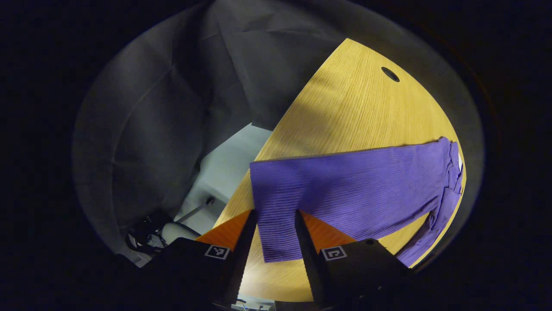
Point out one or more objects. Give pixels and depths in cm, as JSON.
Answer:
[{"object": "worktop", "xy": [345, 116], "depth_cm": 15.1}]

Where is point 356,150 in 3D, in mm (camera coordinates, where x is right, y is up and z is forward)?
(96, 10, 144)

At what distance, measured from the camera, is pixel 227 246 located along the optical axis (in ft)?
0.229

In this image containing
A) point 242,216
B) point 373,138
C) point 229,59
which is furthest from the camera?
point 229,59

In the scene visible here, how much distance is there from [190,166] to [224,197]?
37.1cm

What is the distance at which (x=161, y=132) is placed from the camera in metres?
0.398

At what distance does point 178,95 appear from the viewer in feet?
1.219

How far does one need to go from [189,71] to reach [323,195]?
0.594 m

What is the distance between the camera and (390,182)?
134mm

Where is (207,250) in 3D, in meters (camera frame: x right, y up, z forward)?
(-0.040, -0.061, 0.056)

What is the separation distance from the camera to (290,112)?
152 millimetres

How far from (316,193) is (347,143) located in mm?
75

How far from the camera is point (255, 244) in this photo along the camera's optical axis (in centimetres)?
12.8

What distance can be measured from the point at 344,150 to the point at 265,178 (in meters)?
0.096

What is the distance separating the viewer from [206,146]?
72.9cm

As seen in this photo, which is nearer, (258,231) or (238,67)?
(258,231)

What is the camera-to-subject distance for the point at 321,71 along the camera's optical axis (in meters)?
0.164
